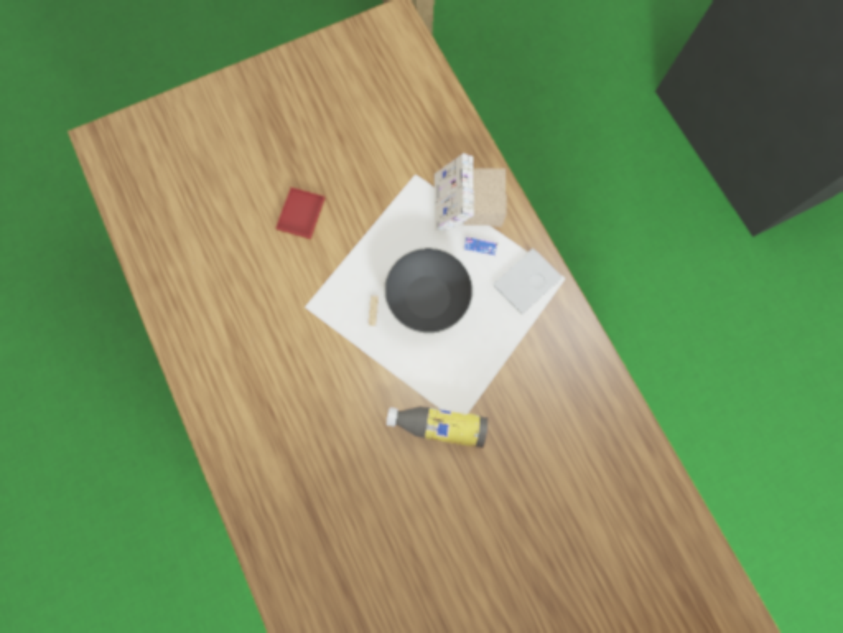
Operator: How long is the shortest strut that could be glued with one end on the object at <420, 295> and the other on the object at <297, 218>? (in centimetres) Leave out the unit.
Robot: 18
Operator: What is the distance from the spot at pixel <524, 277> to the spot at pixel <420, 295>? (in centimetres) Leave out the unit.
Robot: 20
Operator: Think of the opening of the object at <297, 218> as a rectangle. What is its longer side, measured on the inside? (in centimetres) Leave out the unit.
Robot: 8
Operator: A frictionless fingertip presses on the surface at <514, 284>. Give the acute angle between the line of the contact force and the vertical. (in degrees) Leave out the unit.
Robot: 0
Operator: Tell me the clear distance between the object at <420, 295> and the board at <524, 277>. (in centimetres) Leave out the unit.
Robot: 6
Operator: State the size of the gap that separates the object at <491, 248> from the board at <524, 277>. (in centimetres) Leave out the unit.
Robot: 4
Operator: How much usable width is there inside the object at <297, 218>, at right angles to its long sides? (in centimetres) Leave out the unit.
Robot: 7
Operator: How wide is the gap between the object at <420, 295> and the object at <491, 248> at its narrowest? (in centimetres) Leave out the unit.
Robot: 5
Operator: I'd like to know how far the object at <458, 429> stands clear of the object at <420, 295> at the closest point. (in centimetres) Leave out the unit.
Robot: 13
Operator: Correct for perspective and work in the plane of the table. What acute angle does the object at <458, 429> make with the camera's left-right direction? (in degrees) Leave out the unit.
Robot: 9
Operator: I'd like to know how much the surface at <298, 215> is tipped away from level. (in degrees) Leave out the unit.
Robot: 0
